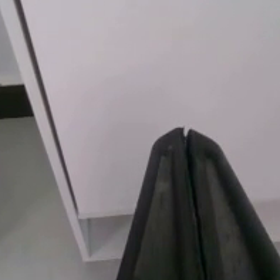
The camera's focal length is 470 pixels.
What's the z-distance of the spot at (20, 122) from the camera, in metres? Approx. 0.738 metres.
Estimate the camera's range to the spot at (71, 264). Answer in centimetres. Approx. 60.4 centimetres.
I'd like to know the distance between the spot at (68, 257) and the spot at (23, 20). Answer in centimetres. Approx. 39.3 centimetres.
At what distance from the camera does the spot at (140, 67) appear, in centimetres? Approx. 33.2 centimetres.
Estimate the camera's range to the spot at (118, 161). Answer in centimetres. Approx. 42.4 centimetres.
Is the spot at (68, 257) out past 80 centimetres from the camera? No.
